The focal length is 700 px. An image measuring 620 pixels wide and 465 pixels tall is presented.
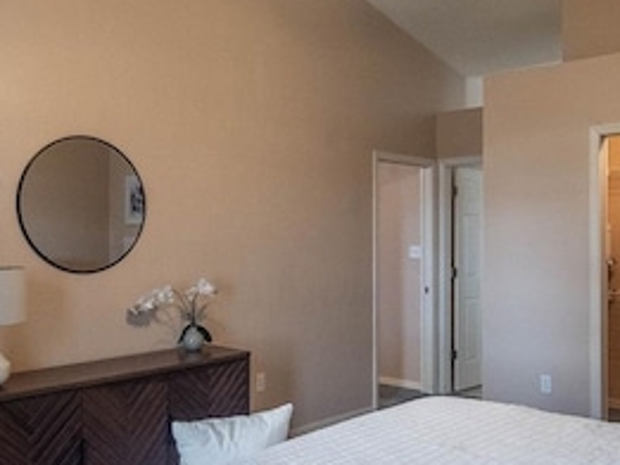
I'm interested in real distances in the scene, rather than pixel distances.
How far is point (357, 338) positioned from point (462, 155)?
5.85 feet

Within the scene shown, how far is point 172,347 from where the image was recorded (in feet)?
13.2

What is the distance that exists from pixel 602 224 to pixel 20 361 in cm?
336

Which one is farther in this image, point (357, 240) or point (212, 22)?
point (357, 240)

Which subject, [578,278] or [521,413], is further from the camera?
[578,278]

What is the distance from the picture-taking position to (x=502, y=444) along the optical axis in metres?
2.22

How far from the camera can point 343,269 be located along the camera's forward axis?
16.7 feet

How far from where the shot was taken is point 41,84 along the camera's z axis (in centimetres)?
352

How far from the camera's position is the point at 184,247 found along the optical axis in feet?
13.5

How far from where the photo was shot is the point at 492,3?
5029mm

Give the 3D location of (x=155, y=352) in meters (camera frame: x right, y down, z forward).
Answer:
(-0.86, 0.67, 3.93)

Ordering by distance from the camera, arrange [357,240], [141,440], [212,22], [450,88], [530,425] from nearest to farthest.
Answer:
[530,425]
[141,440]
[212,22]
[357,240]
[450,88]

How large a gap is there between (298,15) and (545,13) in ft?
5.98

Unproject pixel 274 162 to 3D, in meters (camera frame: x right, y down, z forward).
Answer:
(-0.23, -0.46, 4.62)

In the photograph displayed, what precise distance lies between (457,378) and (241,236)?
2.68m

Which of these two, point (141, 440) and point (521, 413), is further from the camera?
point (141, 440)

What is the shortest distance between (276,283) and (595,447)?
2.70 meters

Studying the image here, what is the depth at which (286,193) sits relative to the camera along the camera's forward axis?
4697 millimetres

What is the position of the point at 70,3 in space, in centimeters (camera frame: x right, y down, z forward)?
(-122, -116, 362)

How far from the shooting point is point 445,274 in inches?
233

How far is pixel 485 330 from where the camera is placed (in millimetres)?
4690

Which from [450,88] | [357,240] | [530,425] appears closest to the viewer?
[530,425]

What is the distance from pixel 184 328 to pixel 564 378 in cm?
237
